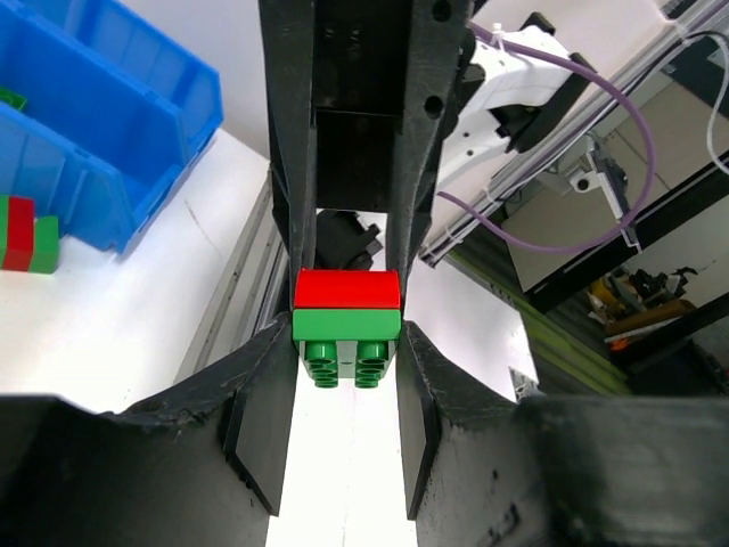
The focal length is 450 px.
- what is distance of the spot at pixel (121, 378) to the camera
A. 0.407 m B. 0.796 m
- A. 0.407 m
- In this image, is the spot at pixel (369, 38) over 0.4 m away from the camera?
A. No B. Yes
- A. No
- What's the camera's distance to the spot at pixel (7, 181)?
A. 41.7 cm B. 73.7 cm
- A. 41.7 cm
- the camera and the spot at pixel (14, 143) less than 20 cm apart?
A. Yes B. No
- B. No
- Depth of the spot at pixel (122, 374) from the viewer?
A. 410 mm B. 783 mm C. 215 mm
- A. 410 mm
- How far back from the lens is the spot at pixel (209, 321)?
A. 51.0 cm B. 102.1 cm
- A. 51.0 cm
